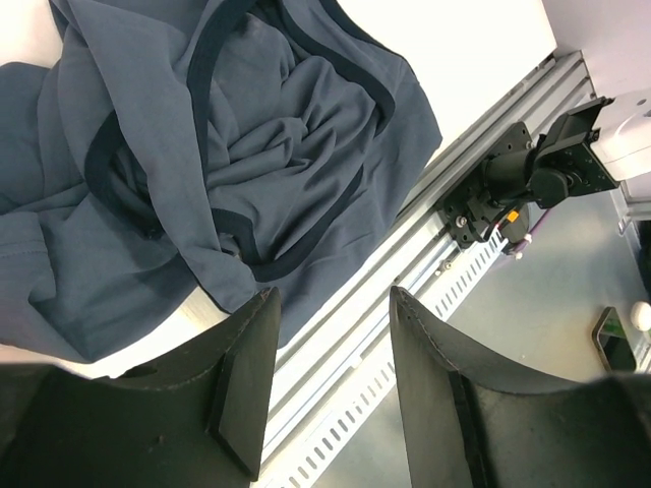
The camera sees the surface at (559,212) at a depth of 58.8 cm.
For the surface at (454,218) versus the surface at (214,53), the deeper object is the surface at (454,218).
The depth of the surface at (575,353) is 60.7 cm.
The surface at (149,336) is at a depth of 29.7 cm.
The 3D distance between the surface at (454,218) and the surface at (214,53) comes to 30.8 cm.
Of the surface at (386,445) and the surface at (607,19), the more remote from the camera is the surface at (607,19).
A straight line from the surface at (607,19) to the surface at (575,353) would be 49.6 cm long.
